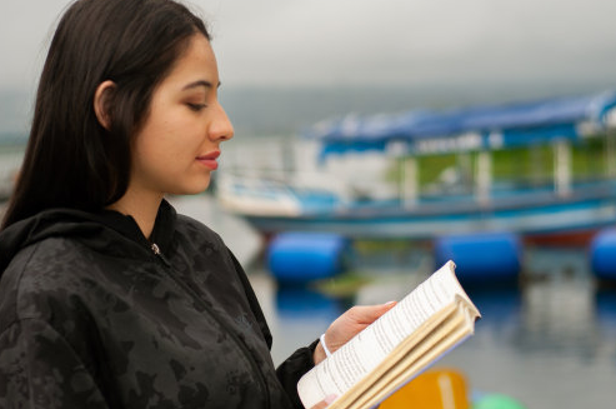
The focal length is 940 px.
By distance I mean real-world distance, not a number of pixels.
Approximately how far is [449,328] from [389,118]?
80.7ft

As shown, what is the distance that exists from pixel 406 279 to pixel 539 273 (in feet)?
7.74

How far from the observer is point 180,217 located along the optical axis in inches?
68.1

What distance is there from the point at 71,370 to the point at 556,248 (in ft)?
64.7

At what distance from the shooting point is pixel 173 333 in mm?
1390

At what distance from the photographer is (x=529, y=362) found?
982 centimetres

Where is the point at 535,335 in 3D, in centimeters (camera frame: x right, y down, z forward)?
(270, 156, 1118)

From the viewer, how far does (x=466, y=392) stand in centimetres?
574

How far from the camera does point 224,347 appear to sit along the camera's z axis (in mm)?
1436

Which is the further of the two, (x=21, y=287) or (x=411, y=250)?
(x=411, y=250)

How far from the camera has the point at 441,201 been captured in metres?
22.8

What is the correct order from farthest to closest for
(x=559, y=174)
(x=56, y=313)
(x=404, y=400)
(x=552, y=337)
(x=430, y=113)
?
(x=430, y=113) → (x=559, y=174) → (x=552, y=337) → (x=404, y=400) → (x=56, y=313)

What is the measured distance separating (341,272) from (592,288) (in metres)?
4.42

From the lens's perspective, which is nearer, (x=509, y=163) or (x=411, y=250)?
(x=411, y=250)

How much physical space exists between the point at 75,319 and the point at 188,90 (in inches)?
15.2

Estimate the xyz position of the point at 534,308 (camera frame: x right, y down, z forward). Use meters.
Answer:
(3.15, 1.45, 13.11)

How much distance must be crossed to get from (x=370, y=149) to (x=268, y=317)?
8.41 m

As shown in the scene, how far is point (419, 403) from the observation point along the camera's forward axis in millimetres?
5591

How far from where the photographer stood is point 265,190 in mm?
23668

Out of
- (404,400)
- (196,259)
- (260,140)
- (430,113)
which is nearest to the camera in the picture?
(196,259)

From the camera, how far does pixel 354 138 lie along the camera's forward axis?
71.0 ft

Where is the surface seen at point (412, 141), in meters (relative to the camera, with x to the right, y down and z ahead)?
(2.32, -1.38, 20.82)
